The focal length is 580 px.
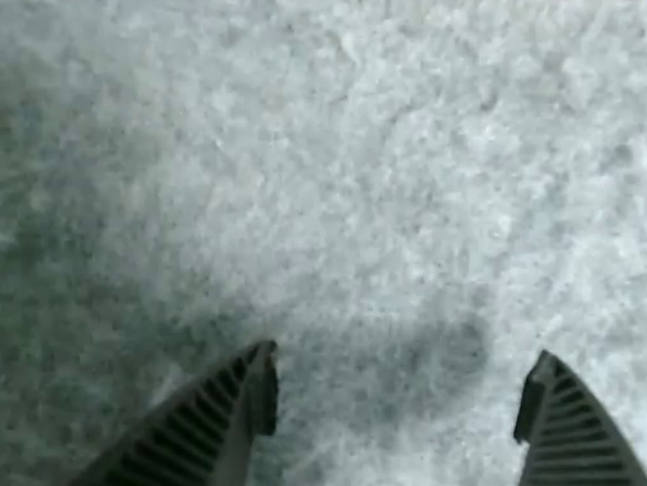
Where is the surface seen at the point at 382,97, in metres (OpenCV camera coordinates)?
(0.015, -0.037, 0.147)

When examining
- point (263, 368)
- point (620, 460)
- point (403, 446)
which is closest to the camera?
point (620, 460)

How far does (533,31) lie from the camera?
148 millimetres

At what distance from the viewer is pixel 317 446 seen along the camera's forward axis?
134mm

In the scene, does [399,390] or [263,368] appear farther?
[399,390]

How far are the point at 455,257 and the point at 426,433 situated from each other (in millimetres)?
42

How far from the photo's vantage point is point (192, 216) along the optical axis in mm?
145

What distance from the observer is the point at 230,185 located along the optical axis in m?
0.145

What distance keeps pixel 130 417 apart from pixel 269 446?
0.113 ft

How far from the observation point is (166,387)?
5.46 inches

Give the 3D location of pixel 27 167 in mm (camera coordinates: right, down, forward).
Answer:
(-76, -19, 150)

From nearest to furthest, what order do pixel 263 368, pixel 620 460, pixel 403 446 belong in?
pixel 620 460 < pixel 263 368 < pixel 403 446

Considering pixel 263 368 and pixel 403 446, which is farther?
pixel 403 446

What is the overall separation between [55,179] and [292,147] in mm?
61

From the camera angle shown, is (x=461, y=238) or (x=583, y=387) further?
(x=461, y=238)

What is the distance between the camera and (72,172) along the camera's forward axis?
149 mm

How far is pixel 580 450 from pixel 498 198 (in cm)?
6.5

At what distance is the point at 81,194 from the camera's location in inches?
5.83

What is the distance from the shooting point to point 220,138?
147mm

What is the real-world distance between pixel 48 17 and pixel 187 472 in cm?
12.9

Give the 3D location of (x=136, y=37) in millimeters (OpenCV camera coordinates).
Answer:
(-49, -54, 154)

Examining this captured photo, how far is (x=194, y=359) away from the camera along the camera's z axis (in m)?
0.139

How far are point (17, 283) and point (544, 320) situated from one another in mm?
129
